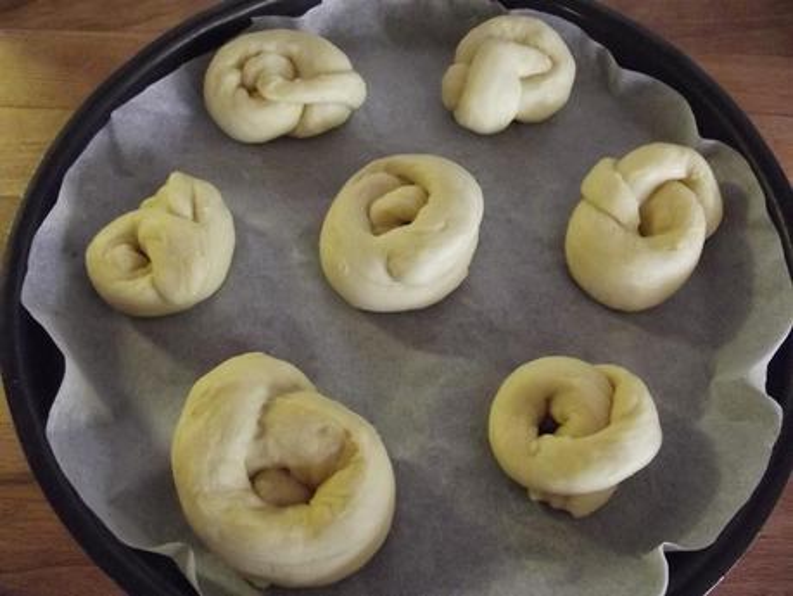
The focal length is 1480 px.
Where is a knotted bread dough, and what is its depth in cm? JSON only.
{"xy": [280, 475], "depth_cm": 55.1}
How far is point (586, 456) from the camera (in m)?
0.55
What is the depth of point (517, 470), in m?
0.56
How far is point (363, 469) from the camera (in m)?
0.54
